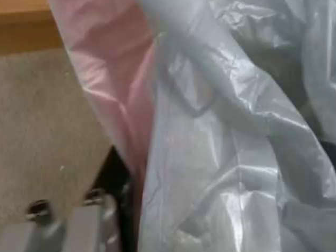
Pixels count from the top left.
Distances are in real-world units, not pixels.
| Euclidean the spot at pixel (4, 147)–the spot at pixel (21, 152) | 2.3 centimeters. |
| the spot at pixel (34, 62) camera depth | 45.2 centimeters. |
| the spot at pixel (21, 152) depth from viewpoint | 40.5 centimeters. |
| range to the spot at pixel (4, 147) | 40.3 centimeters. |
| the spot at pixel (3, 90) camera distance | 43.1 centimeters. |
